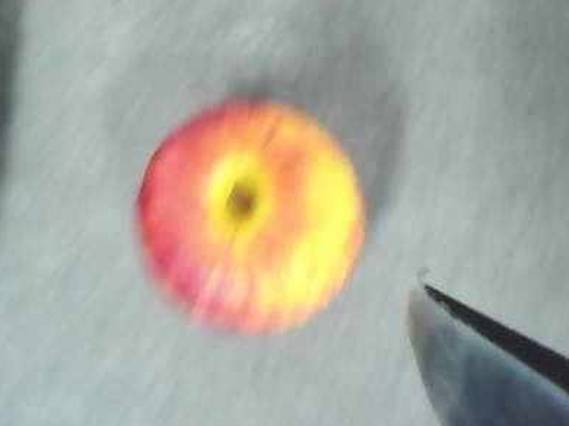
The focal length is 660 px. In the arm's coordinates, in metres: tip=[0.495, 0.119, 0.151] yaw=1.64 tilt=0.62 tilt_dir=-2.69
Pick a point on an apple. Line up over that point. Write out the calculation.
Apple: pixel (251, 213)
Where the gripper would land: (243, 301)
Error right in the image ≈ 0.004 m
Error up in the image ≈ 0.025 m
Image right, in the arm's axes = (cos(yaw), sin(yaw)) = (cos(1.64), sin(1.64)) = (-0.069, 0.998)
Image up, in the arm's axes = (-sin(yaw), cos(yaw)) = (-0.998, -0.069)
Move = error right × image right + error up × image up = 0.004 × (-0.069, 0.998) + 0.025 × (-0.998, -0.069) = (-0.025, 0.002) m
Goal = tip + move = (0.495, 0.119) + (-0.025, 0.002) = (0.470, 0.121) m
Length of the move = √((-0.025)² + 0.002²) = 0.025 m
Lined up to begin with (within 0.02 m)? 0.025 ≥ 0.02, so no
